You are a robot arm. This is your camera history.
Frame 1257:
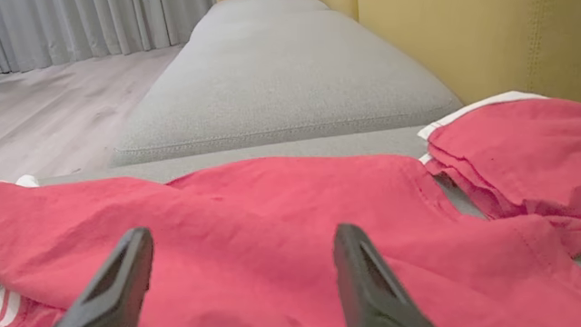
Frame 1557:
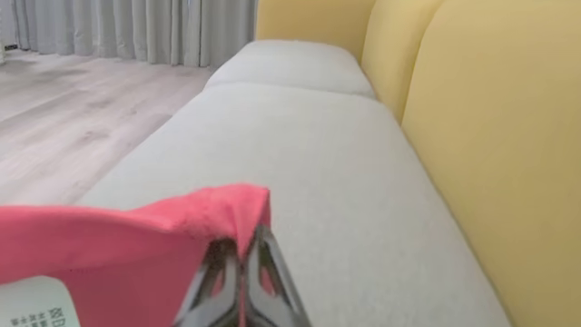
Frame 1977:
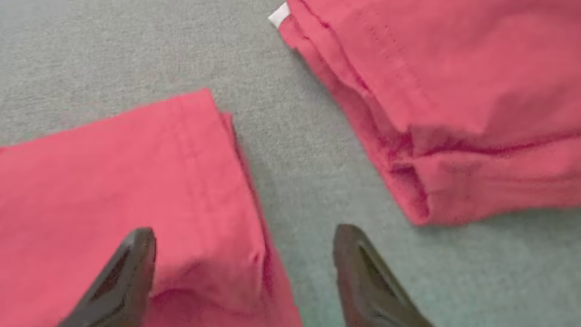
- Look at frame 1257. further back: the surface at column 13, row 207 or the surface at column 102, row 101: the surface at column 102, row 101
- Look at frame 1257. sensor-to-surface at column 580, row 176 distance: 284 mm
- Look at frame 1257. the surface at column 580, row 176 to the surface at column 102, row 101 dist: 2368 mm
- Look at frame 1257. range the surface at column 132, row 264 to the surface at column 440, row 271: 193 mm
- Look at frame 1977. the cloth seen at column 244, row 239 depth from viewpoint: 126 mm
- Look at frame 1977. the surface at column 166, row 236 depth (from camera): 127 mm
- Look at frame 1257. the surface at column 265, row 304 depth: 217 mm
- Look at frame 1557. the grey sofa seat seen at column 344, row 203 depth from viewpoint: 612 mm
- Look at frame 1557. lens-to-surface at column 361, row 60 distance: 2348 mm
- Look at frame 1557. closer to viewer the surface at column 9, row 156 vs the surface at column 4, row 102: the surface at column 9, row 156
